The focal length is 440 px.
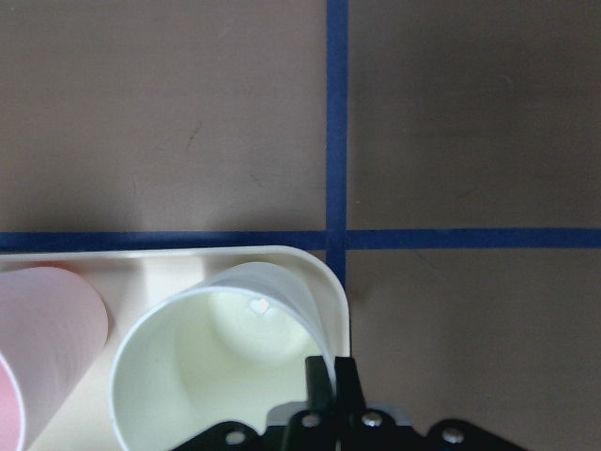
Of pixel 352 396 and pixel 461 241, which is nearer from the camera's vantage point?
pixel 352 396

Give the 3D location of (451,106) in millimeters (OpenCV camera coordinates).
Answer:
(70, -57, 205)

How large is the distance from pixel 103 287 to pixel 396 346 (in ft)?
0.500

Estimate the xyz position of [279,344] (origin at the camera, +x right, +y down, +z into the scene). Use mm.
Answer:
(-12, 61, 225)

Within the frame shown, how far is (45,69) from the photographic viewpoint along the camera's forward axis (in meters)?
0.209

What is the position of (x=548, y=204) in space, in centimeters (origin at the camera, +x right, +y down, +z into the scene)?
(11.9, -1.1, 21.1)

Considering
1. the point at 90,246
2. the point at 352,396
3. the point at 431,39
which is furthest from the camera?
the point at 90,246

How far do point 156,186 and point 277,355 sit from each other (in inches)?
4.15

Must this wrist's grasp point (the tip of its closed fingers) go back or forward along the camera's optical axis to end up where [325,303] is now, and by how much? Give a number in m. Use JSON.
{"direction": "forward", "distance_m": 0.055}

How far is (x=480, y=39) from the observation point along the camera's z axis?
200mm

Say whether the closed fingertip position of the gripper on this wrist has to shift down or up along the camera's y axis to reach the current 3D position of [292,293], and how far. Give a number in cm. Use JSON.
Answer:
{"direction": "up", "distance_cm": 3.0}

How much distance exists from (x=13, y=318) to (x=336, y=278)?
0.432 feet

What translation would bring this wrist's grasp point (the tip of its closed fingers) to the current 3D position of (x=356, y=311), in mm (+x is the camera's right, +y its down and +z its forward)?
(15, -15, 62)

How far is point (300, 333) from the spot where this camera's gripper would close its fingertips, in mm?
64

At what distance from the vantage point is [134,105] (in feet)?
0.689

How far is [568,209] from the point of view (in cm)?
21.1

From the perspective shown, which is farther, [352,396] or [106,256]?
[106,256]

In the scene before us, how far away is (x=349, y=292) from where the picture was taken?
0.221 meters

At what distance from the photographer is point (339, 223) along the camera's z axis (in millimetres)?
215

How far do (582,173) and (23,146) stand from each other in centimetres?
27.2

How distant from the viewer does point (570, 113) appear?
204 mm

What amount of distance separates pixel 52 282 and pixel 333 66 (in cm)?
16.2

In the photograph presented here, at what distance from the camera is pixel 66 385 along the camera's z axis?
17.6 centimetres

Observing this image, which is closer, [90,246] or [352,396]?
[352,396]

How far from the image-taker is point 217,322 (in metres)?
0.222

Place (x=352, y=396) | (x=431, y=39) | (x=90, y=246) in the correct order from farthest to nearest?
(x=90, y=246) > (x=431, y=39) > (x=352, y=396)

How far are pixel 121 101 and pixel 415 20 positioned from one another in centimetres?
14.4
